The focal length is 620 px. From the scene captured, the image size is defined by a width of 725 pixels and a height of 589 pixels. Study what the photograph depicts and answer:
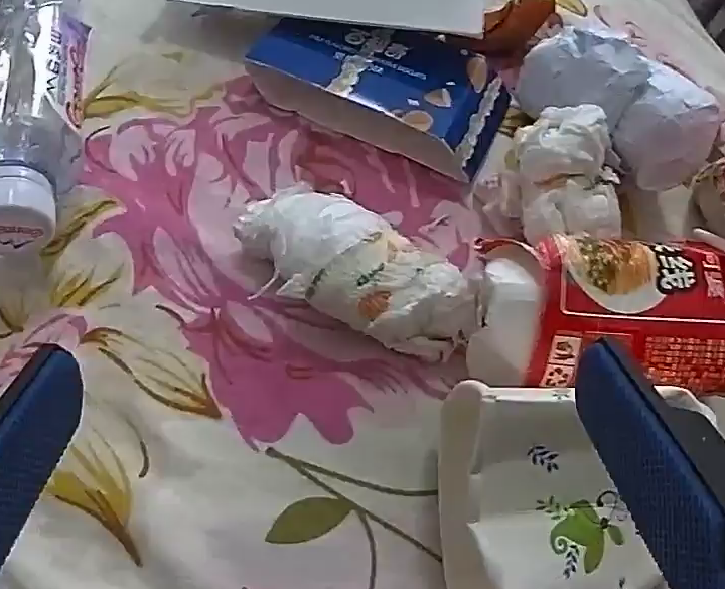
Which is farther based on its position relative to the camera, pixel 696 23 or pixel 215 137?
pixel 696 23

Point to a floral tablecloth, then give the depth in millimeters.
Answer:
[182,571], 169 millimeters

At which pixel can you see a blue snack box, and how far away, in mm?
(391, 96), 232 mm

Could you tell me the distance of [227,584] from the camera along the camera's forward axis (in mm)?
169

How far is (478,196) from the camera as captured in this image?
236 mm

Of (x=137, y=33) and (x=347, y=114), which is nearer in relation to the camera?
(x=347, y=114)

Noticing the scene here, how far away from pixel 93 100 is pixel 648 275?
9.10 inches

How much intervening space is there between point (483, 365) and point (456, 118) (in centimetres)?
10.0

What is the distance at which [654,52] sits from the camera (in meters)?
0.296

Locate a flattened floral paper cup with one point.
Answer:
(544, 532)

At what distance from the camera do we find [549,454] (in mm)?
161

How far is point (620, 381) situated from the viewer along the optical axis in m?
0.103

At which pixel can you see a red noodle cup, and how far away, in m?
(633,308), 0.174 m

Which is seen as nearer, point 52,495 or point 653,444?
point 653,444

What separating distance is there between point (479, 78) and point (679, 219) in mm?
106

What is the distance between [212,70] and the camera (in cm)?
25.6

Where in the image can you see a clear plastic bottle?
[19,76]

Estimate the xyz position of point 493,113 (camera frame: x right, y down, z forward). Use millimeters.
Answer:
(56, -75, 249)

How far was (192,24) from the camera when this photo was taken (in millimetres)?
267

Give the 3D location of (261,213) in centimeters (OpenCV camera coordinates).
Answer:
(-3.4, -2.7, 20.5)

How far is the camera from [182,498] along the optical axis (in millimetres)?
180

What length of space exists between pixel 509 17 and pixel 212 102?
0.470 ft
